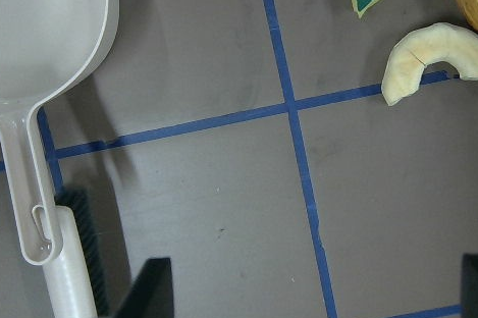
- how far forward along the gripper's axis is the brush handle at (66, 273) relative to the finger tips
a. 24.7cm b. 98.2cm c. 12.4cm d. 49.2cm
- a
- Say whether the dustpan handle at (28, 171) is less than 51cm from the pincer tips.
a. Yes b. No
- a
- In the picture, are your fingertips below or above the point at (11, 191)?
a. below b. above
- a
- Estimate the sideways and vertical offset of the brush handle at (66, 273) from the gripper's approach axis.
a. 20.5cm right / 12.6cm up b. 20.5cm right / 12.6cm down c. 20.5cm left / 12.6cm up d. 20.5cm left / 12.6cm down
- d
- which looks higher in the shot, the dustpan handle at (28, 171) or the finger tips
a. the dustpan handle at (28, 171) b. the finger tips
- a
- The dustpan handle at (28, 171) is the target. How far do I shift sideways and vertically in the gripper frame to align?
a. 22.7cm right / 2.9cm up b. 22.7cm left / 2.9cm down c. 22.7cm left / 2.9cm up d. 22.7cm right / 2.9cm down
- b
